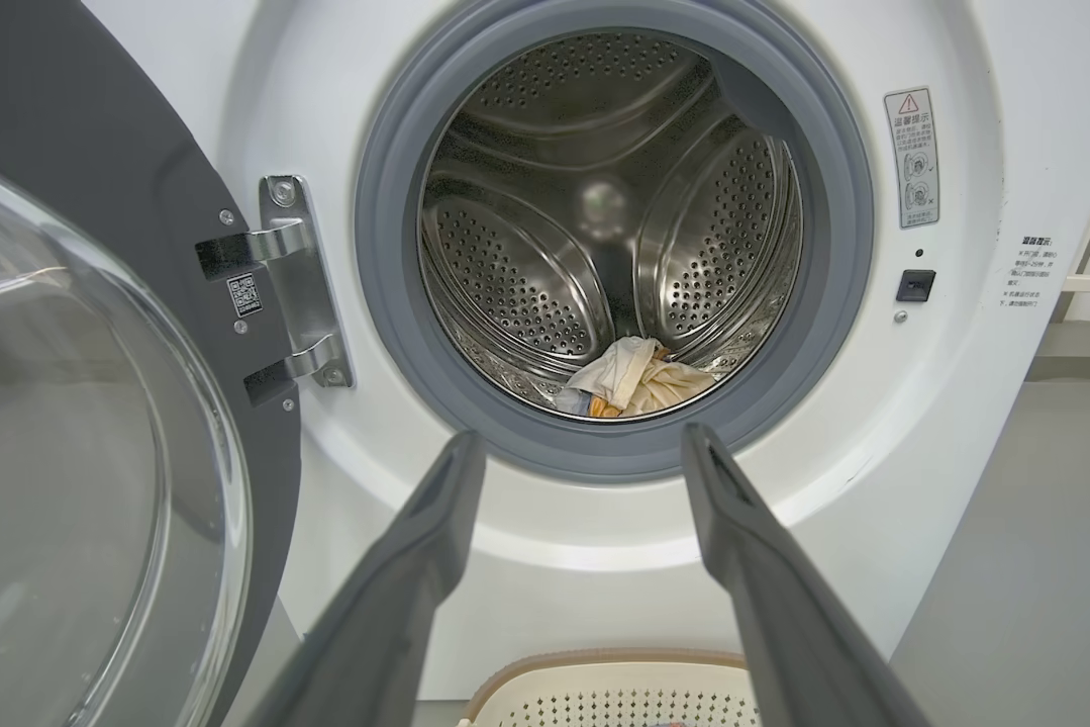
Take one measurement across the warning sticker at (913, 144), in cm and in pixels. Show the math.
Actual size ≈ 8.1 cm
Edge pixels: (907, 91), (923, 223)
Size in the image = √((923 - 907)² + (223 - 91)²) = 133 px
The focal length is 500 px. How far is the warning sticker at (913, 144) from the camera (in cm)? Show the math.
Depth = focal length · actual size / size in the image = 500 · 8.1 / 133 = 30.5 cm
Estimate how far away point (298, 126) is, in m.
0.28
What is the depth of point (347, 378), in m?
0.35
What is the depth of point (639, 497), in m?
0.41
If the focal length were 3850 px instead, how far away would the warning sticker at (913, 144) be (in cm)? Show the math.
Depth = focal length · actual size / size in the image = 3850 · 8.1 / 133 = 234.5 cm
